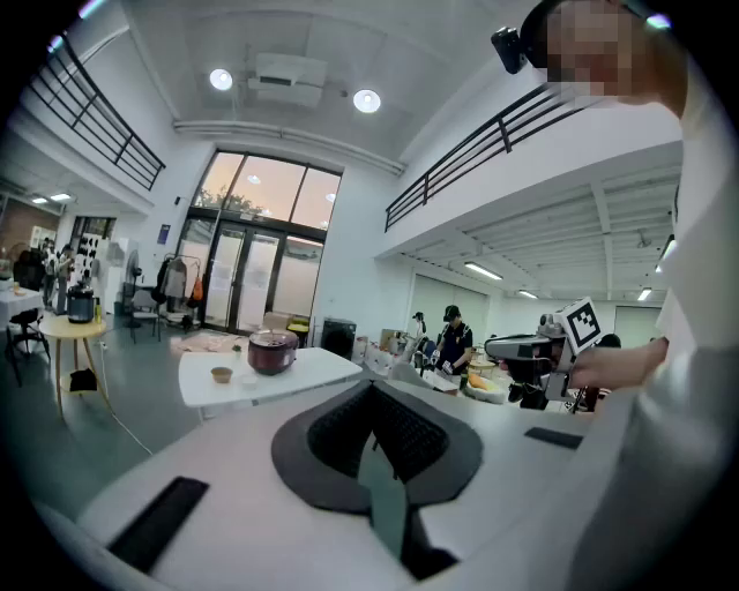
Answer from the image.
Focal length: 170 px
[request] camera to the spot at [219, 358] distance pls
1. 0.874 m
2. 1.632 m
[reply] 1
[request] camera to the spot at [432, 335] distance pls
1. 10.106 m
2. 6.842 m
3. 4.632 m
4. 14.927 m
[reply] 3
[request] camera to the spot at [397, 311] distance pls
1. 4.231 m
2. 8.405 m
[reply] 1
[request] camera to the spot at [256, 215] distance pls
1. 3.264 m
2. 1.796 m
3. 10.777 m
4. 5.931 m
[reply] 1
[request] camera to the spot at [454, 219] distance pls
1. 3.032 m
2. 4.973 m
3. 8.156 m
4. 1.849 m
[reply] 4
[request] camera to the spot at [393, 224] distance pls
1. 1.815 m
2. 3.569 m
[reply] 2
